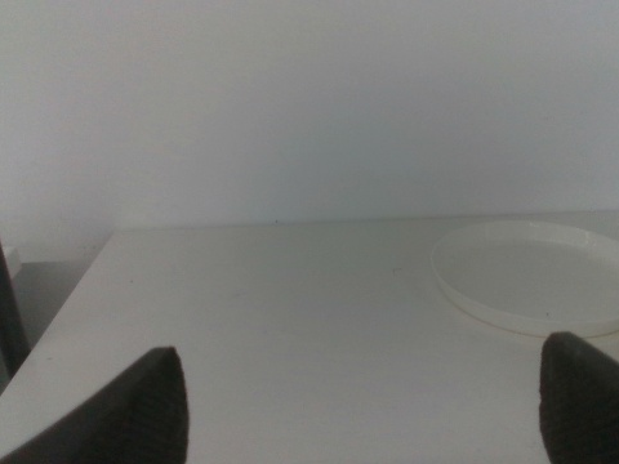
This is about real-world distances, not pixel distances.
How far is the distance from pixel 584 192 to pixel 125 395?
2.136ft

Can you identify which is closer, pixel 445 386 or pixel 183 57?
pixel 445 386

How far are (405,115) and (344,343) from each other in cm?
27.6

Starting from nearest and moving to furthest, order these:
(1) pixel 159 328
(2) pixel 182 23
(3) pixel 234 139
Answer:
(1) pixel 159 328 < (2) pixel 182 23 < (3) pixel 234 139

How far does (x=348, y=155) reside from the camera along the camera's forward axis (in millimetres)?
634

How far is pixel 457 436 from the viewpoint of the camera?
0.35 metres

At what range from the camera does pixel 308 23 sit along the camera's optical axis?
0.57 metres

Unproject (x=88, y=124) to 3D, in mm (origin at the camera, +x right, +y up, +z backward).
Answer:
(-228, 111, -624)

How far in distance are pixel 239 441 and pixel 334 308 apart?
163mm

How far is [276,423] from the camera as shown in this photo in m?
0.37

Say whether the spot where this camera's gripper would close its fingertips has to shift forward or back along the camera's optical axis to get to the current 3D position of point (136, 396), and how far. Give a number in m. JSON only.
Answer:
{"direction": "back", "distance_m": 0.022}

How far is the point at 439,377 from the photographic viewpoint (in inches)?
16.01

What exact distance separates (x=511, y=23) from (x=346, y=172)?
0.23 meters

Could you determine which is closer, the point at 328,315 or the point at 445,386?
the point at 445,386

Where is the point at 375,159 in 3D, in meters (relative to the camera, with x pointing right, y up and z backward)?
(0.073, 0.080, -0.636)

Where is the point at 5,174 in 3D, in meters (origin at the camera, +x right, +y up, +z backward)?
(-0.323, 0.061, -0.650)

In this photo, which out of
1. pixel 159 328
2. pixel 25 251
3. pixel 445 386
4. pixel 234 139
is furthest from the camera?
pixel 25 251

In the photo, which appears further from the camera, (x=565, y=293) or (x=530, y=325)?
(x=565, y=293)

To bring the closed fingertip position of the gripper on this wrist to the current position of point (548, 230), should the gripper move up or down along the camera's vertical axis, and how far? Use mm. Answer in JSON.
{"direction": "up", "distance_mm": 33}

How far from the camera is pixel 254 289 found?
0.54 meters

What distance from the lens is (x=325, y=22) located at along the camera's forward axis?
57.4 cm

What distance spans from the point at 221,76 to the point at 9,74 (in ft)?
0.68

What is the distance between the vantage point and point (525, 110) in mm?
608

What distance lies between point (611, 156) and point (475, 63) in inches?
7.52

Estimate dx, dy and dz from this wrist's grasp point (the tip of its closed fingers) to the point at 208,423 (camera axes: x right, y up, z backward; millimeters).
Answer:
(-76, -91, -259)

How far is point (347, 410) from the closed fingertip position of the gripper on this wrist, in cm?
27.5

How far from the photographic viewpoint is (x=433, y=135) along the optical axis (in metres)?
0.62
